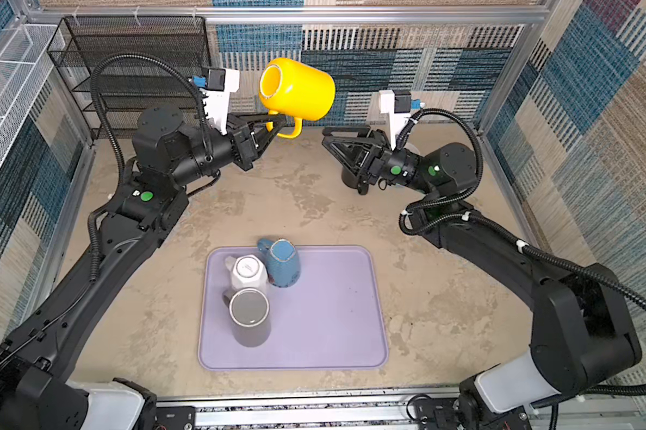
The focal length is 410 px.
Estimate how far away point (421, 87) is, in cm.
117.2
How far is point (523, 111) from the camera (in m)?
1.09
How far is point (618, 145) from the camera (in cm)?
78.7
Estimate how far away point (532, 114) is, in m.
1.04
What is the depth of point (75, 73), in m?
1.11
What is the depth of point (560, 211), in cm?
95.6
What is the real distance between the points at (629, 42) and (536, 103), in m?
0.28
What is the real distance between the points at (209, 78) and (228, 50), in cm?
54.2
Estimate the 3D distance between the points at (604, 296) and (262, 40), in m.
0.85
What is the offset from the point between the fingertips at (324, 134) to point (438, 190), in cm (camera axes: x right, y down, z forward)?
16.8, 8.9, -4.7
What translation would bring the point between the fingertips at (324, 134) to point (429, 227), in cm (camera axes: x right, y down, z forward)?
15.6, 14.6, -4.4
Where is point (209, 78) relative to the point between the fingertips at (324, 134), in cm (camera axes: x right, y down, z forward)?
-17.2, -6.6, -11.8
